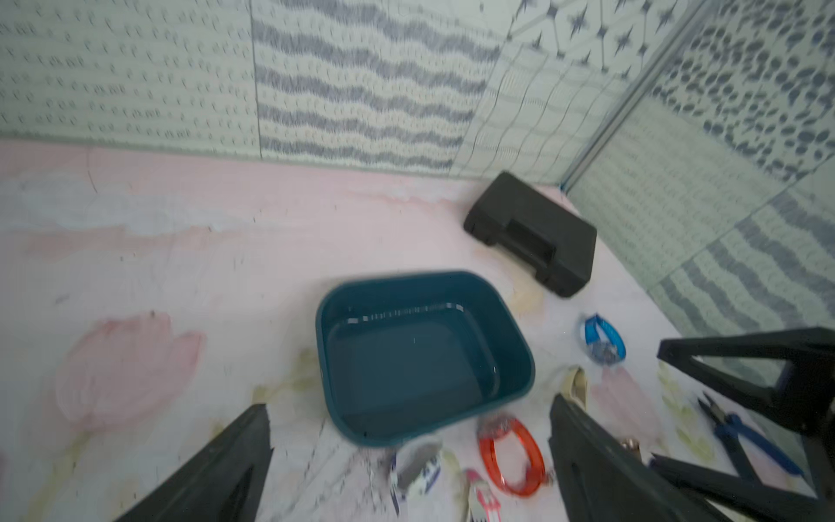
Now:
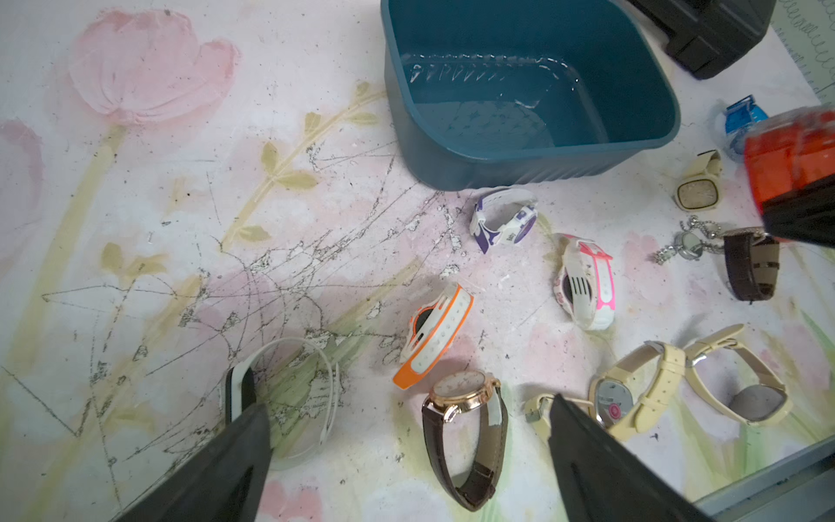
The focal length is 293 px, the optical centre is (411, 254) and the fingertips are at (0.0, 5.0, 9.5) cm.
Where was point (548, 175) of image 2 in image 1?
[449, 421]
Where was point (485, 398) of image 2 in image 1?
out of view
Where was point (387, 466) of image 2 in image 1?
out of view
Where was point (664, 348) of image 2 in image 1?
out of view
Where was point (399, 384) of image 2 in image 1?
out of view
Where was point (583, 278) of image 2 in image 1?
out of view
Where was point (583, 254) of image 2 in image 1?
[479, 503]
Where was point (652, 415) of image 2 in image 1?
out of view
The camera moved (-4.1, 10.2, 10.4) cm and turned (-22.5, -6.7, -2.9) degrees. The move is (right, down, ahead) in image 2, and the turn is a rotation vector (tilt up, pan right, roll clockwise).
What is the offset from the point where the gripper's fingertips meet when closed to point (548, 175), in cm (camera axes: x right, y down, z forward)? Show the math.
Same point in image 1: (449, 421)
Lens distortion: small, but non-square pixels can throw off triangulation
Depth by eye: about 25.1 cm
Right of the camera: about 11.8 cm
Down from the camera: about -6.3 cm
Offset = (right, down, depth) - fingertips = (11.8, -6.3, 25.1) - (0.0, 5.0, 9.5) = (11.8, -11.3, 15.6) cm
Between the fingers? no
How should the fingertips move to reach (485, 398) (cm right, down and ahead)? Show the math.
Same point in image 1: out of view, so can't triangulate
Depth by eye: about 17.1 cm
Right of the camera: about 4.3 cm
Down from the camera: about 7.9 cm
Offset = (right, down, depth) - fingertips = (4.3, 7.9, 17.1) - (0.0, 5.0, 9.5) = (4.3, 2.9, 7.6) cm
Between the fingers? no
